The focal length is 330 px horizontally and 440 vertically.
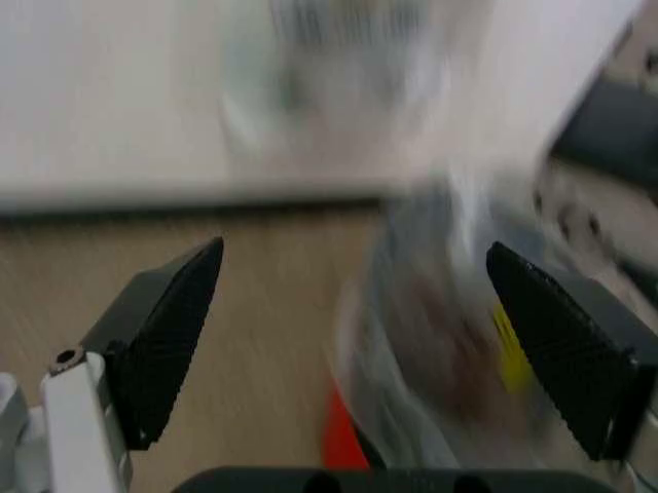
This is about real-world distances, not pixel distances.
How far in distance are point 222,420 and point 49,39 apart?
0.38 m

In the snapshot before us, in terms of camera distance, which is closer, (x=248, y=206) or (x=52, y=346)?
(x=52, y=346)

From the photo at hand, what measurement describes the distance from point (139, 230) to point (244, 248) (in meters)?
0.16

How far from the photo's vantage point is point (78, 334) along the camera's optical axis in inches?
16.76

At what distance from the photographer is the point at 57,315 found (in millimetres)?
430

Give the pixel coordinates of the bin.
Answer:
(442, 348)

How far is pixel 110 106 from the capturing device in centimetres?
42.9

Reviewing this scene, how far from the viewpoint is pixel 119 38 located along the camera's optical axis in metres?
0.38

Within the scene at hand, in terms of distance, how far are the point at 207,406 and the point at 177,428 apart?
38 mm

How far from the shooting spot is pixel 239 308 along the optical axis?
0.50 metres

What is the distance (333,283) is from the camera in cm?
56.4

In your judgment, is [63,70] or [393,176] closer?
[63,70]

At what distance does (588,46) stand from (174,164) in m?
0.72

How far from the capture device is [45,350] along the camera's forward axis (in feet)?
1.34

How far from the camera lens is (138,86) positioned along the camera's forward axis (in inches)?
16.64

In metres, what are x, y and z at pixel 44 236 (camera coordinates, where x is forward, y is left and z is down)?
(0.475, 0.405, -0.017)

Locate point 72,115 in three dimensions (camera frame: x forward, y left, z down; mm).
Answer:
(424, 326, -131)
